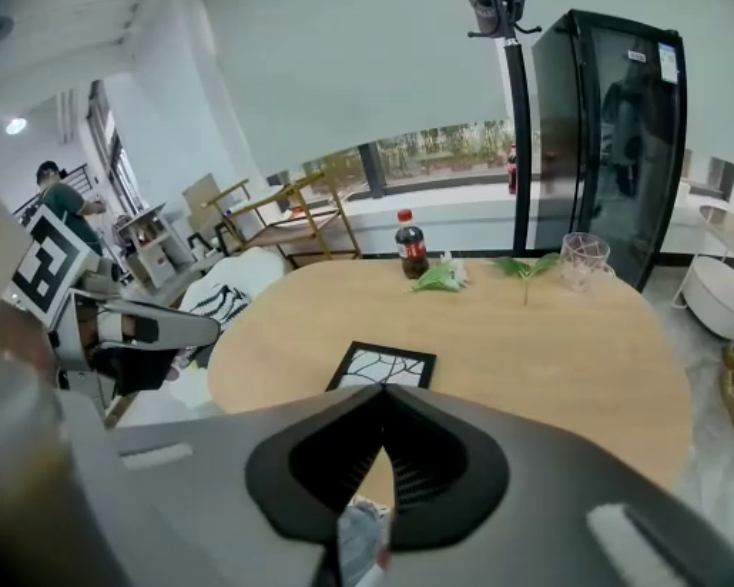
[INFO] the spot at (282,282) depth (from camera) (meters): 0.653
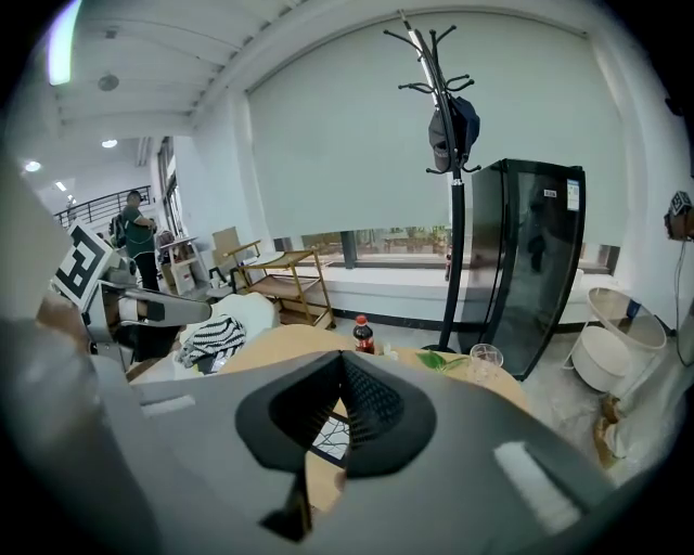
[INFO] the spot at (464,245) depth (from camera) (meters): 1.007
